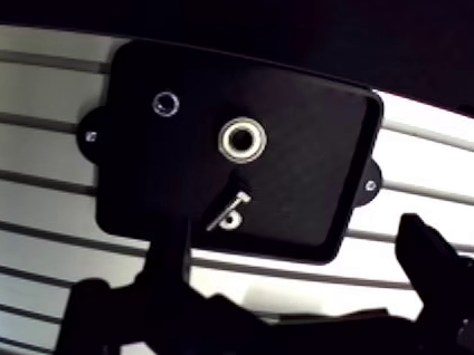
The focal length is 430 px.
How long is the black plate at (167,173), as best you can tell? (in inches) It comes to about 8.6 in.
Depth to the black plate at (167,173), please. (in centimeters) It's roughly 32.7 cm from the lens.
